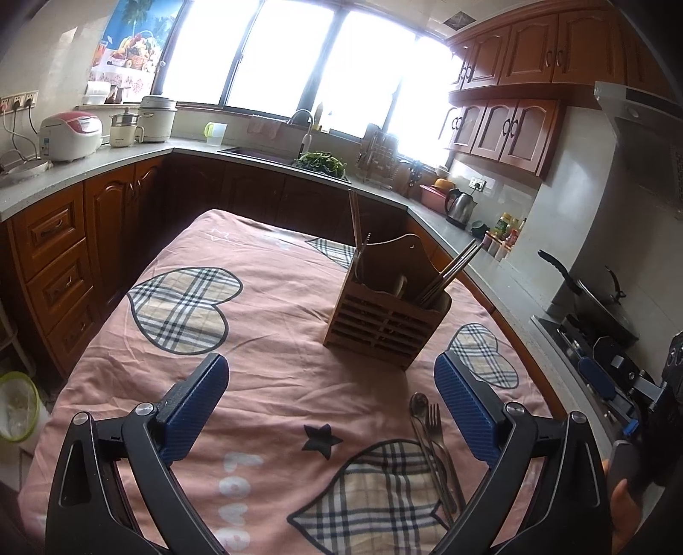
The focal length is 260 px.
Can you tell how far point 421,62 is from the camera? No need to be exact. -> approx. 1556 millimeters
Check which of point 318,296 and point 311,206 is farther from the camera. -> point 311,206
Tell me how much more distant point 349,62 is than point 342,344. No need to be exact. -> approx. 1195 millimeters
Depth of point 540,324 minus depth of point 205,411? No need to be exact. -> approx. 488 millimeters
